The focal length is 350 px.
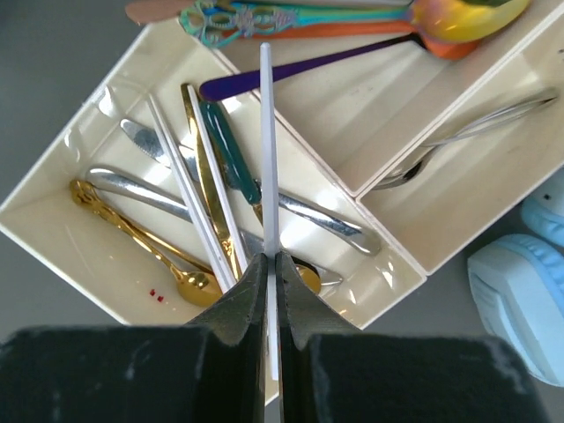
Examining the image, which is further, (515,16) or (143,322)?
(143,322)

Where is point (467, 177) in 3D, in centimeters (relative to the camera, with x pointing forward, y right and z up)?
(27.3, 14.8, 2.9)

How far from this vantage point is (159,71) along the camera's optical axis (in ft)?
0.780

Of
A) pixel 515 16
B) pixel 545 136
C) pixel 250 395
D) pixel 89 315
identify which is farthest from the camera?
pixel 89 315

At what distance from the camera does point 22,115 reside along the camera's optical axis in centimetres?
26.1

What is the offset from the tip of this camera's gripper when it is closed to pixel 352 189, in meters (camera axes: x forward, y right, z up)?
(0.065, 0.047, 0.035)

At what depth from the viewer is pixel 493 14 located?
196mm

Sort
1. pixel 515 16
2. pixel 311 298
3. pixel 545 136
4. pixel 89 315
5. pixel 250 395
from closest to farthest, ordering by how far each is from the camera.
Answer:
pixel 250 395 < pixel 311 298 < pixel 515 16 < pixel 545 136 < pixel 89 315

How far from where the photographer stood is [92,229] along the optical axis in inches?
10.51

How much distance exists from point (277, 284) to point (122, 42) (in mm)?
230

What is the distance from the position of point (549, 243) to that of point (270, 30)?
22.9cm

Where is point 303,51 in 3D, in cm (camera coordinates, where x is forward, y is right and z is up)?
(24.7, 1.6, 11.7)

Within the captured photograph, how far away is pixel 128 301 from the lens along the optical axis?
24.3cm

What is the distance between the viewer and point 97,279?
9.28 inches

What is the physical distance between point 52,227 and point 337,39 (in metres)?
0.240

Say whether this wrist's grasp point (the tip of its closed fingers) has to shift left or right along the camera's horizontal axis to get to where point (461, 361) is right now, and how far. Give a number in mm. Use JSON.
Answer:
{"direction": "right", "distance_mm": 21}

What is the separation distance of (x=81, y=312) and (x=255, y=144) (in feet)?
0.724

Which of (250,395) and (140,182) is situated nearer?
(250,395)

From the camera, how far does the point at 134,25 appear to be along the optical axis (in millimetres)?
243

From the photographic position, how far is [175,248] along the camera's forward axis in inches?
11.37

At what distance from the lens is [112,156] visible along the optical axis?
0.876 ft

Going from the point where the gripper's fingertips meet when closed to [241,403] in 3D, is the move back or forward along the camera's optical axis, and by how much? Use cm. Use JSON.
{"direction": "back", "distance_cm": 9.3}

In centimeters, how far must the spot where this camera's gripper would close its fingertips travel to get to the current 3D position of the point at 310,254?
14.8

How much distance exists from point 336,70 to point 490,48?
0.098 m

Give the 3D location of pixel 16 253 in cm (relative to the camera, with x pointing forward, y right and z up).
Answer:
(29.4, -22.9, -3.4)

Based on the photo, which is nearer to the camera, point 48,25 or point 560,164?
point 560,164

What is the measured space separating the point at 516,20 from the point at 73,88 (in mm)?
302
